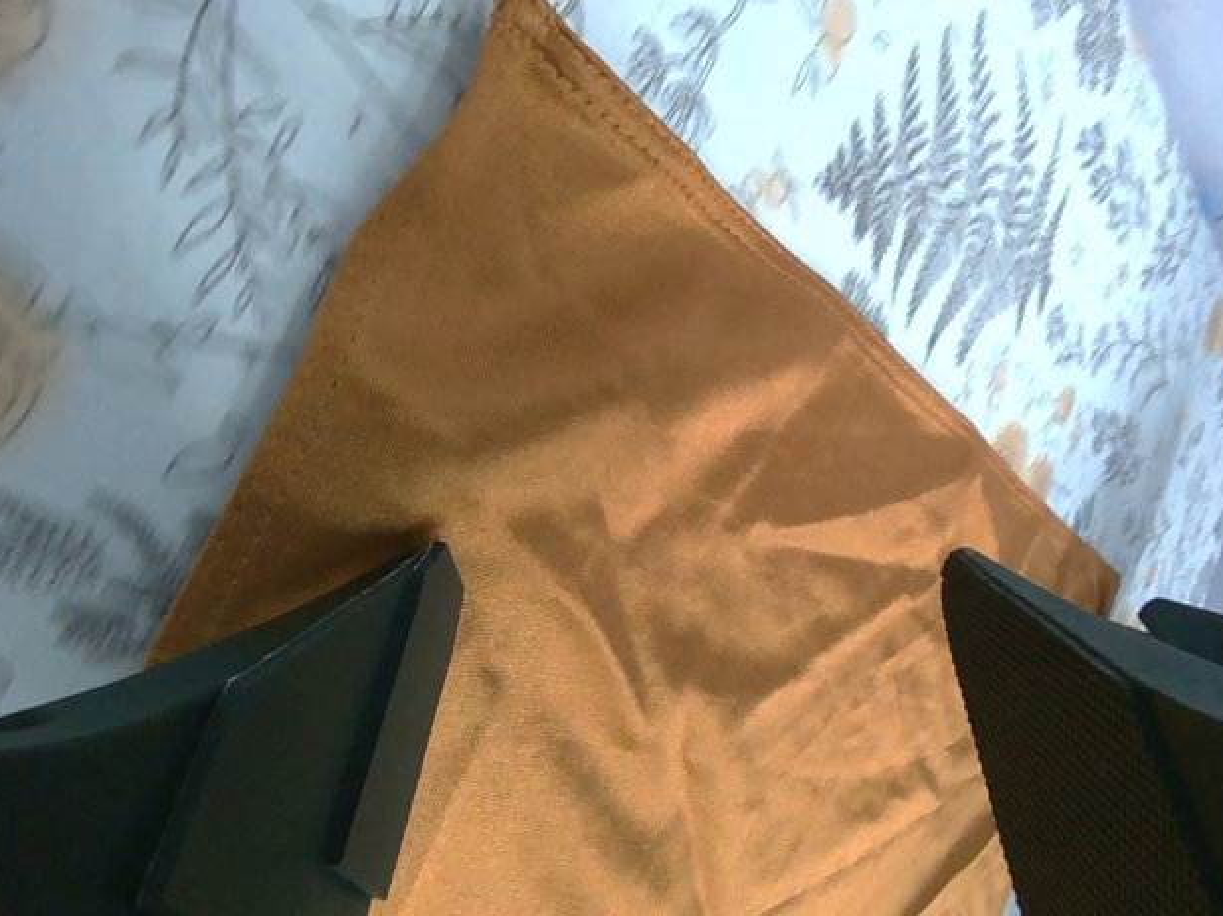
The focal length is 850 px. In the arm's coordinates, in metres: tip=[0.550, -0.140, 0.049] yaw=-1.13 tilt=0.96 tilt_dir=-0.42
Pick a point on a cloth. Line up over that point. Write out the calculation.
Cloth: pixel (596, 396)
Spot straight below the gripper: (574, 510)
Error right in the picture ≈ 0.007 m
Error up in the picture ≈ 0.022 m
Picture right, in the arm's axes = (cos(yaw), sin(yaw)) = (cos(-1.13), sin(-1.13)) = (0.427, -0.904)
Picture up, in the arm's axes = (-sin(yaw), cos(yaw)) = (0.904, 0.427)
Move = error right · picture right + error up · picture up = 0.007 · (0.427, -0.904) + 0.022 · (0.904, 0.427) = (0.023, 0.003) m
New position = tip + move = (0.550, -0.140) + (0.023, 0.003) = (0.573, -0.137) m
Distance to move = √(0.023² + 0.003²) = 0.023 m
Lined up to begin with (within 0.02 m)? 0.023 ≥ 0.02, so no
